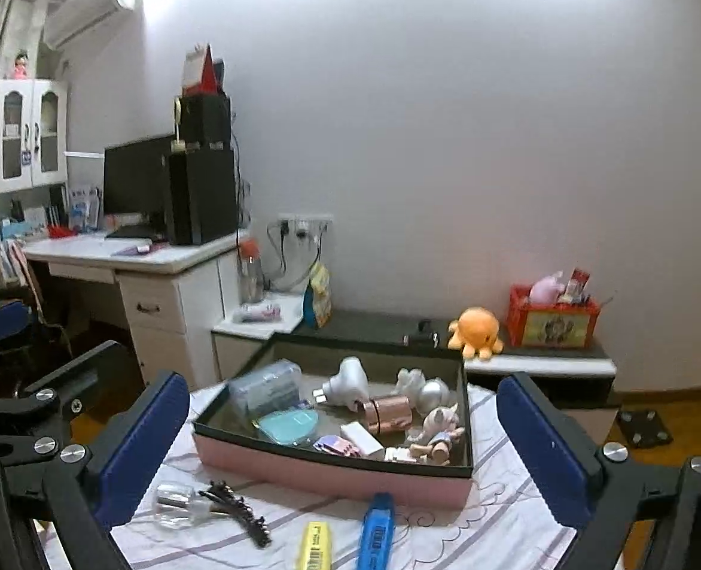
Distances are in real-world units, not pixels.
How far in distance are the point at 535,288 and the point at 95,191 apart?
2333mm

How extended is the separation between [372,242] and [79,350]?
1866 mm

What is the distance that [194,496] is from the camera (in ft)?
0.954

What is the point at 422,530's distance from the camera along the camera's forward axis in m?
0.278

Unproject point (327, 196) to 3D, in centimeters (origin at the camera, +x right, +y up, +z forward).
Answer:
(-9.2, 35.5, 146.0)

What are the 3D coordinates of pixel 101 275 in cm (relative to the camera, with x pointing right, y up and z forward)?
(-95.9, 2.7, 119.0)

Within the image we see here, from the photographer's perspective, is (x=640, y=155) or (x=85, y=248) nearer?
(x=640, y=155)

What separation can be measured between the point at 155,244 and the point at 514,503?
1466mm

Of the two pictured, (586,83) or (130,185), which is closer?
(586,83)

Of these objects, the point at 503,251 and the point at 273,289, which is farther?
the point at 273,289

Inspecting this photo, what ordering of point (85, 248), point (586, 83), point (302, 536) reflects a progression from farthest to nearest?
1. point (85, 248)
2. point (586, 83)
3. point (302, 536)

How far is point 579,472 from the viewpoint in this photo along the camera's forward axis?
0.065 metres

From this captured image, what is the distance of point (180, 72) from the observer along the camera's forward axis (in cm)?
144.2

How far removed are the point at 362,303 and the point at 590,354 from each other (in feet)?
3.119

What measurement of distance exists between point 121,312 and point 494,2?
2.618 meters

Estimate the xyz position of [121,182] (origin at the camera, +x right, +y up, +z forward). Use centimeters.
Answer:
(-111.9, 49.4, 150.6)

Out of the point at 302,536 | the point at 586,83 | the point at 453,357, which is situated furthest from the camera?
the point at 586,83

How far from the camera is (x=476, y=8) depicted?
1076mm

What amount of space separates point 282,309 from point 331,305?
20.2 cm

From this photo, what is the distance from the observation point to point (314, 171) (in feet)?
4.725

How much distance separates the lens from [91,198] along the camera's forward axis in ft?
5.829

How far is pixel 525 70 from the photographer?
1.116 metres

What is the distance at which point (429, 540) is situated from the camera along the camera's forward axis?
0.871 feet
